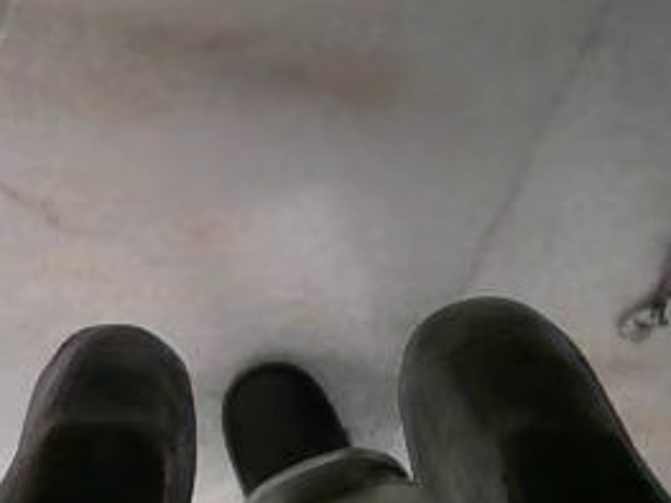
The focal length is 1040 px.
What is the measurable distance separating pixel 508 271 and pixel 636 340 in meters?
0.092

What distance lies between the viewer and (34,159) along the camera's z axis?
24.26 inches

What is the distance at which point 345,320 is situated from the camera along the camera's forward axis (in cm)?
63.7

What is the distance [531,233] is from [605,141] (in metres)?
0.072

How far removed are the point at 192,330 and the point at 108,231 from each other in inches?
3.13

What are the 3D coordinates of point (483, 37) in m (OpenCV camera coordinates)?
(0.088, -0.129, 0.647)

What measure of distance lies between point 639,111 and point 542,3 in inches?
3.49

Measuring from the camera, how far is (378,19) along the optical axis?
0.640m

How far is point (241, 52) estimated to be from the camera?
0.631 metres

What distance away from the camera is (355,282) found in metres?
0.638

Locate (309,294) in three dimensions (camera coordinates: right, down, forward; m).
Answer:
(-0.017, 0.028, 0.635)

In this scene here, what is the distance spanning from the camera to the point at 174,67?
62.6 centimetres

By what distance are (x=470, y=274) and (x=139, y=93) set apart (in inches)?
9.08

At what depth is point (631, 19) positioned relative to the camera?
2.160ft

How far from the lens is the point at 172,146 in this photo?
0.626 m

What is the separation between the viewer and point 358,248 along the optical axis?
638 millimetres

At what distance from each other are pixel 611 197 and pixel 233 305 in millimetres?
242

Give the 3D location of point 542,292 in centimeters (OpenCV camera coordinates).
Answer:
(12.6, 2.7, 65.2)
